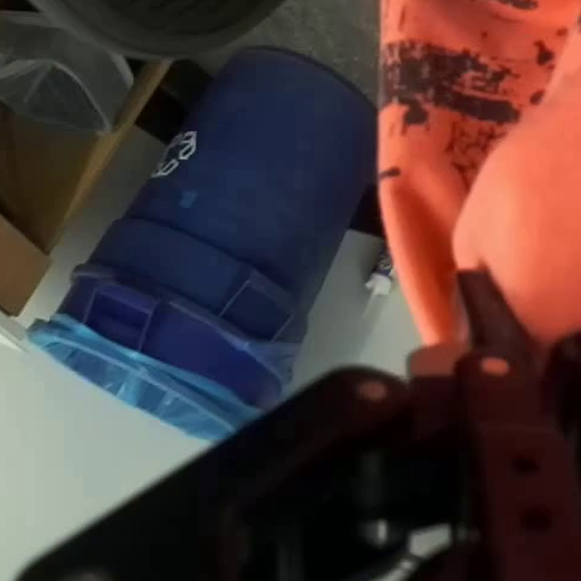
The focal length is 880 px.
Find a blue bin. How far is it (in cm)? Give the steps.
Location: (250, 205)
Edge pixels: (126, 403), (356, 89)
Size in pixels = √((356 − 126)² + (403 − 89)²) = 389 px
True size ≈ 100.1 cm
Depth = focal length × true size / size in pixels = 880 × 100.1 / 389 = 226.4 cm
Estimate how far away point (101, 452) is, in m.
2.304
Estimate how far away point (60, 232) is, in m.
2.132
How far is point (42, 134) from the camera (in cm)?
230.3
